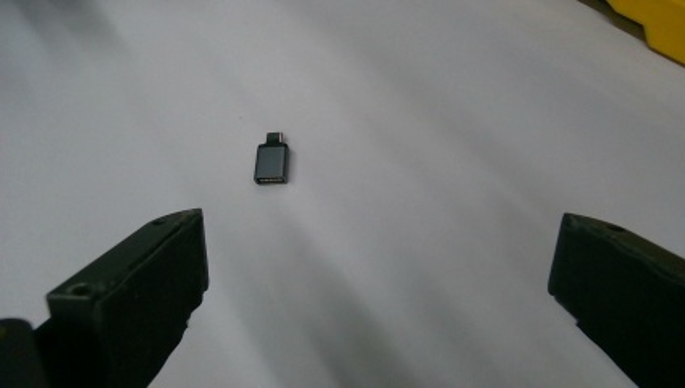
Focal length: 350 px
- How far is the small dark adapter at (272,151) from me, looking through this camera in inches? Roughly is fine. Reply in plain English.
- It's roughly 6 inches from the lens.
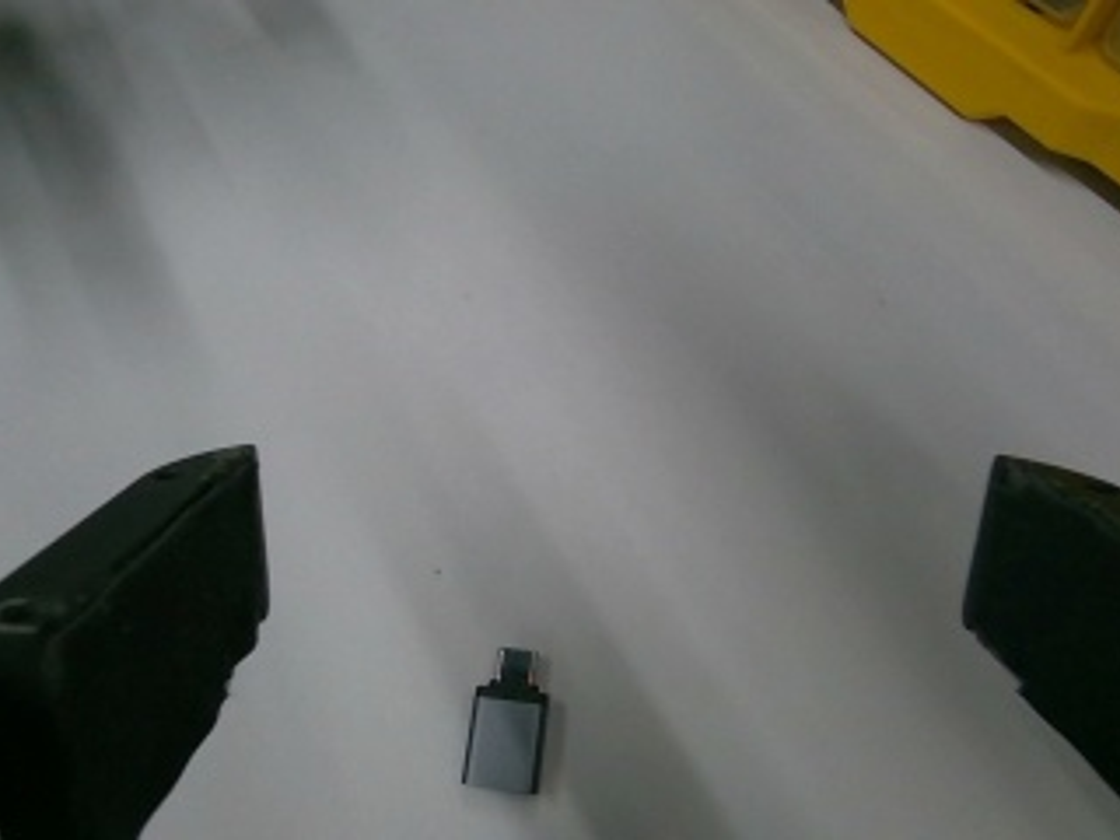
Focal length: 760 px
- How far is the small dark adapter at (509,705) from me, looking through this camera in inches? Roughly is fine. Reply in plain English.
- It's roughly 6 inches from the lens.
